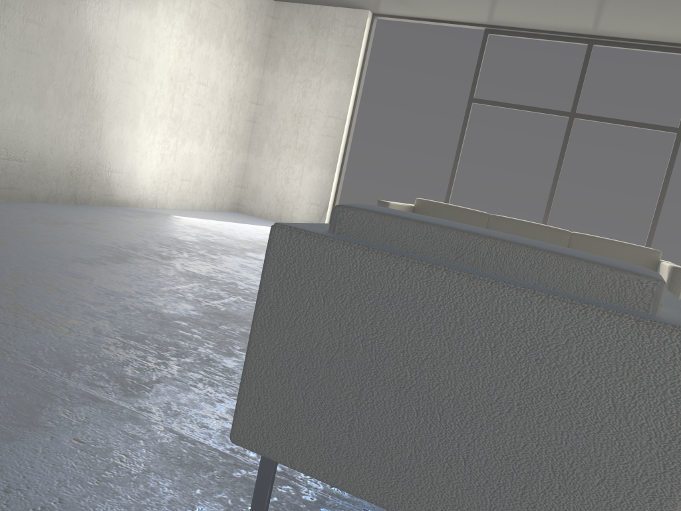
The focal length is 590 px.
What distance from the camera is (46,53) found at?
14.3 feet

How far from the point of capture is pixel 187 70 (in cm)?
579

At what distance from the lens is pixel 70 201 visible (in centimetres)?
490

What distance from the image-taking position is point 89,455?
128 cm

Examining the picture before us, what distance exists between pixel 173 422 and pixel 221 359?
530 millimetres

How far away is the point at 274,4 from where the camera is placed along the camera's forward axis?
6853mm

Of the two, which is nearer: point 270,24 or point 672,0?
point 672,0

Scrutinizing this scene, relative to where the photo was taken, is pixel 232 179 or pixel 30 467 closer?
pixel 30 467

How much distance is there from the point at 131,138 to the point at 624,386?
5.19m

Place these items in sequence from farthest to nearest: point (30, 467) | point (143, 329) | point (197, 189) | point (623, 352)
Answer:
point (197, 189) → point (143, 329) → point (30, 467) → point (623, 352)

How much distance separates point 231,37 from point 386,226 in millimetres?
5840

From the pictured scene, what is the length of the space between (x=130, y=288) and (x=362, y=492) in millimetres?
1961

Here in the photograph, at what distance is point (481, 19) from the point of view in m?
5.91

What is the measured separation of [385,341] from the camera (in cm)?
101

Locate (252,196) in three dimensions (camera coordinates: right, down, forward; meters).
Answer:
(-1.06, -0.71, 7.08)

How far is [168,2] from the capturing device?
5.35m

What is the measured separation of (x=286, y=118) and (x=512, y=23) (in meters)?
2.64

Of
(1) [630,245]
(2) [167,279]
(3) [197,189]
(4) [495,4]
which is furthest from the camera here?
(3) [197,189]

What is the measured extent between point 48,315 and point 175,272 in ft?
3.69

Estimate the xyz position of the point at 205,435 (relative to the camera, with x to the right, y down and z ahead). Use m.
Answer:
(-0.34, 0.45, 1.48)

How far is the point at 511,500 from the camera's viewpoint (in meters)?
0.93

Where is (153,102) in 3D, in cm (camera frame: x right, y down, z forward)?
(-174, -142, 549)

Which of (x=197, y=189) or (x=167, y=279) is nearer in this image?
(x=167, y=279)
